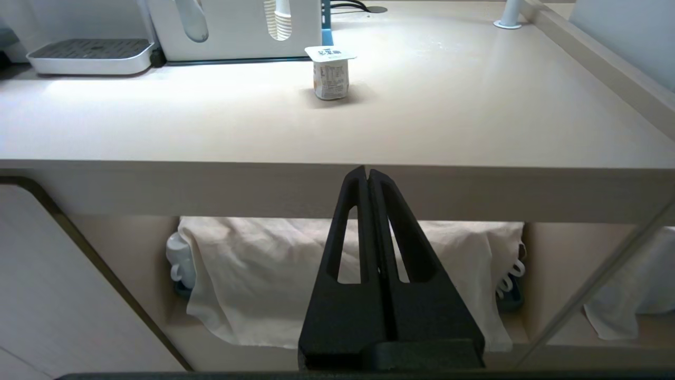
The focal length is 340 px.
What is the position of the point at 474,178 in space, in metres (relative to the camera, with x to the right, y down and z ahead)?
(0.159, -0.018, 0.402)

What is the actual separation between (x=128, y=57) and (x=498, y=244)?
751 millimetres

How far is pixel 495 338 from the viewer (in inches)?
28.86

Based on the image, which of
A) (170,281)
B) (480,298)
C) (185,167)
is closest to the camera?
(185,167)

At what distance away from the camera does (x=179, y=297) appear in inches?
31.48

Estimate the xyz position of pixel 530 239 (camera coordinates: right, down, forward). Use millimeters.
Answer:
(411, 98, 732)

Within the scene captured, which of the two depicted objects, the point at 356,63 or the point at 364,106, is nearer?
the point at 364,106

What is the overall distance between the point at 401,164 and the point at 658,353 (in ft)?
2.678

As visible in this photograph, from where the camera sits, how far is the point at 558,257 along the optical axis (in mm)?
642

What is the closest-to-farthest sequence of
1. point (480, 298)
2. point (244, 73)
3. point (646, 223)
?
point (646, 223)
point (244, 73)
point (480, 298)

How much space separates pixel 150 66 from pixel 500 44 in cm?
65.1

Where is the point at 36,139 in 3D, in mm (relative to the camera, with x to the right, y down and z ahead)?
(-387, -70, 435)

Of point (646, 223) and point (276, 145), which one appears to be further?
point (646, 223)

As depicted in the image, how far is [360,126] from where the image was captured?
45.2 centimetres

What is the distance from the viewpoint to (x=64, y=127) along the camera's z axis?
0.456 m

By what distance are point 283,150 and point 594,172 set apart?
36.2 centimetres

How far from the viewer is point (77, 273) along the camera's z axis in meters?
0.562

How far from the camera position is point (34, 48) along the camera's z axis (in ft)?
1.947

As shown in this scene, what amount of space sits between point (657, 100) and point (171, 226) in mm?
882

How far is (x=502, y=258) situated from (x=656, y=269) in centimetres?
30.6

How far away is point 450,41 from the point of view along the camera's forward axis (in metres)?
0.673

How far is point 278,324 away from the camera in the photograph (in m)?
0.761

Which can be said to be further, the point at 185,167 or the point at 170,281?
the point at 170,281
